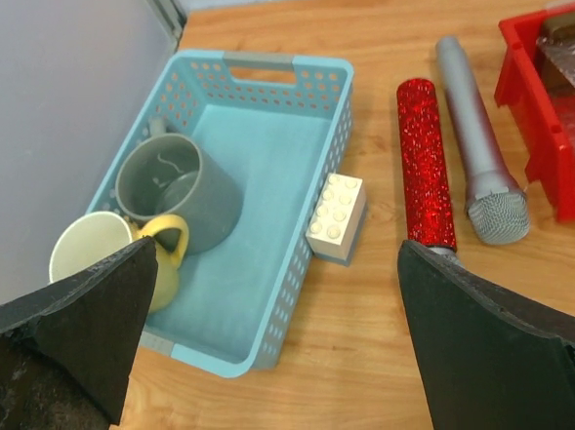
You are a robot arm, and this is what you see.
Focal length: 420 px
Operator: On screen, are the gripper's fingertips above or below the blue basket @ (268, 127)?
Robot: Below
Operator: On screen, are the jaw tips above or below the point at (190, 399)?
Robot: Above
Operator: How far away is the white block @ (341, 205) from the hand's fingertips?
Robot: 0.217 metres
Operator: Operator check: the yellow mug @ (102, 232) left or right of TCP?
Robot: Left
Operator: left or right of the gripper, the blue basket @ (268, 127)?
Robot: Left
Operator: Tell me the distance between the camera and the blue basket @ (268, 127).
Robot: 0.490 metres
